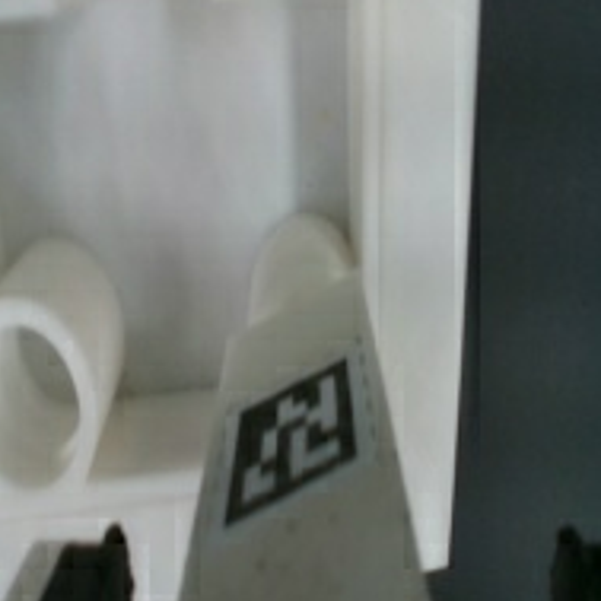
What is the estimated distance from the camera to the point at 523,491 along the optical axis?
0.556 ft

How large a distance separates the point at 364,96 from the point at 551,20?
0.064 meters

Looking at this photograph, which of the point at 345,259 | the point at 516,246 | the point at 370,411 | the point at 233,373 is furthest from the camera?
the point at 516,246

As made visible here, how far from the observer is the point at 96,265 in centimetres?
14.2

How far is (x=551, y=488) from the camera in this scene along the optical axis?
170 millimetres

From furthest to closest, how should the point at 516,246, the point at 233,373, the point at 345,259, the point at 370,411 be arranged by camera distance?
the point at 516,246, the point at 345,259, the point at 233,373, the point at 370,411

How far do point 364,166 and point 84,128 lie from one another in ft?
0.248

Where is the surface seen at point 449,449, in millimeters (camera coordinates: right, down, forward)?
(39, 22, 130)

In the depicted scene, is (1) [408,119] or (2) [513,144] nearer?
(1) [408,119]

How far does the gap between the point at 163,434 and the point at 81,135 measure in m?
0.050

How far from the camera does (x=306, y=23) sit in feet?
0.436

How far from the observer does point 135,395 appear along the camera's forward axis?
0.500 feet

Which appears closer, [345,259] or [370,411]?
[370,411]

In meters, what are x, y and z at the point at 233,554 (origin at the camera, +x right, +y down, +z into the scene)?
(-0.009, 0.020, 0.069)

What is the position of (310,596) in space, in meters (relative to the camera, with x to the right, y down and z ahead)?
(0.001, 0.020, 0.061)

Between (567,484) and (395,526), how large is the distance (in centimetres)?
13.4

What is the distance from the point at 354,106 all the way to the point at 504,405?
0.259 ft

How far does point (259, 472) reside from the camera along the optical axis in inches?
3.07

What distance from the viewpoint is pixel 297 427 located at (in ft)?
0.269

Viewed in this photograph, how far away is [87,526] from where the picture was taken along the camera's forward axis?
0.130 metres

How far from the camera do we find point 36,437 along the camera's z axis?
0.452 ft
